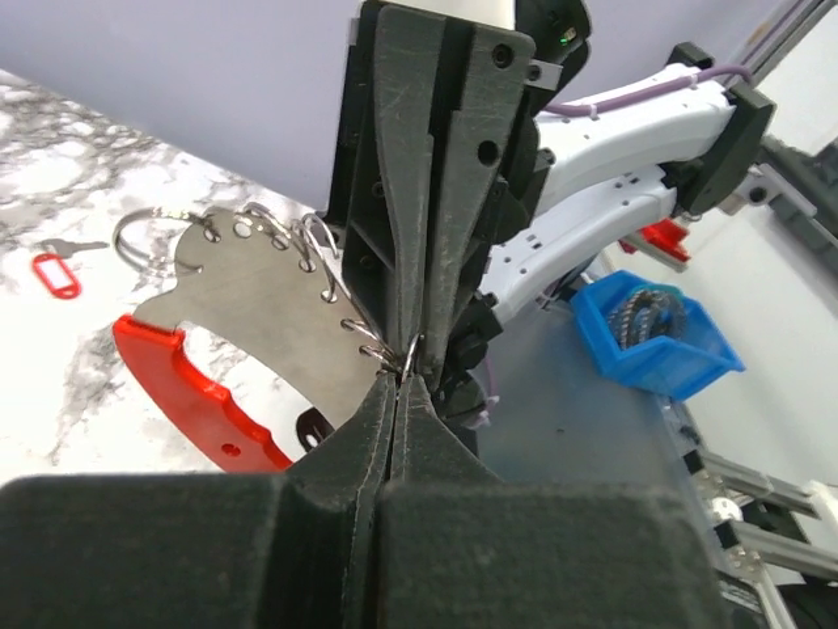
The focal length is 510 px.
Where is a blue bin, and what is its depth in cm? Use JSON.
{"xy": [648, 343], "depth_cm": 73.3}
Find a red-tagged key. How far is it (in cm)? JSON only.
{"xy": [55, 274], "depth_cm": 43.5}
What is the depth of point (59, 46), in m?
0.593
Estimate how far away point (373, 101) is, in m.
0.170
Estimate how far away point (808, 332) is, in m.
1.840
